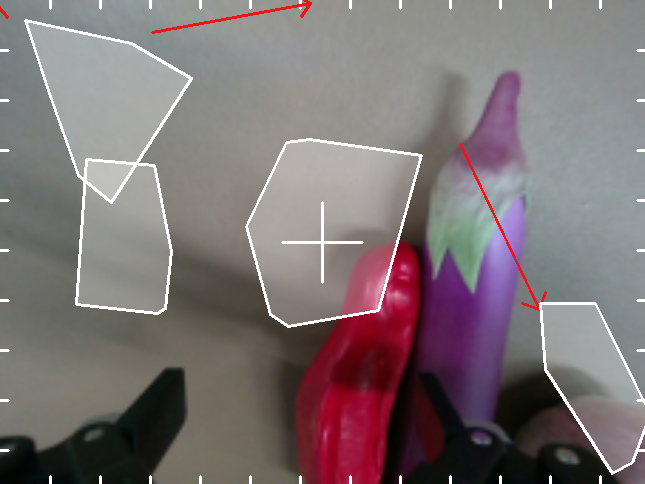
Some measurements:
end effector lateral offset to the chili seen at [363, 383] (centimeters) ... right 2.5
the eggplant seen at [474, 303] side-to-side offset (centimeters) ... right 6.1
